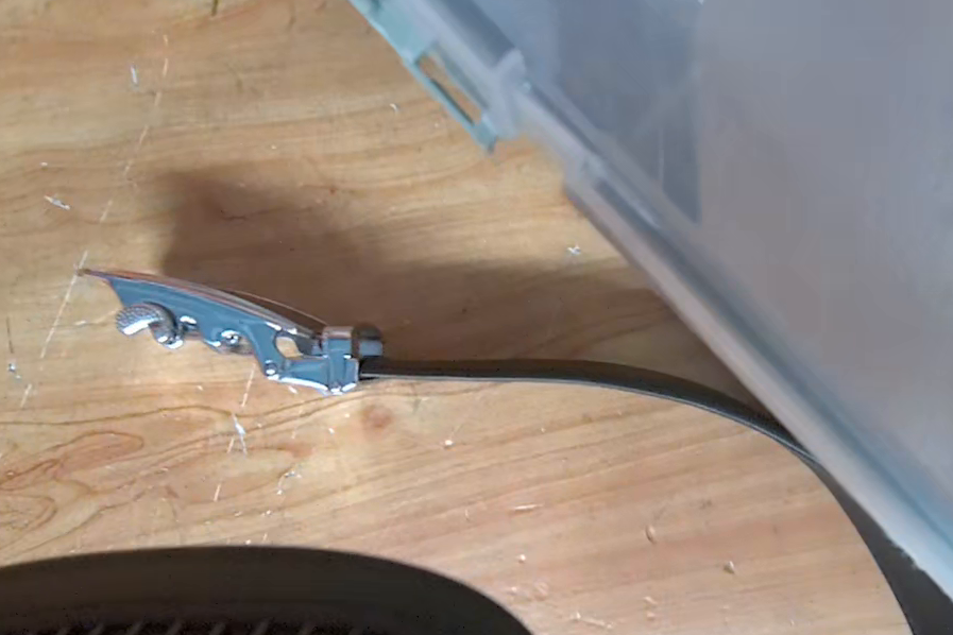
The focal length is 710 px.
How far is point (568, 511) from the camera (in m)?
0.238
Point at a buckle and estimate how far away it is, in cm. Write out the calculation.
Location: (235, 336)
Edges: (120, 302), (361, 364)
Span in the image = √((361 − 120)² + (364 − 302)²) = 249 px
Actual span ≈ 7.3 cm
Distance = focal length × actual span / span in the image = 710 × 7.3 / 249 = 20.8 cm
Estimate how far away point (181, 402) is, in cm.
24.1
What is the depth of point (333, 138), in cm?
23.3
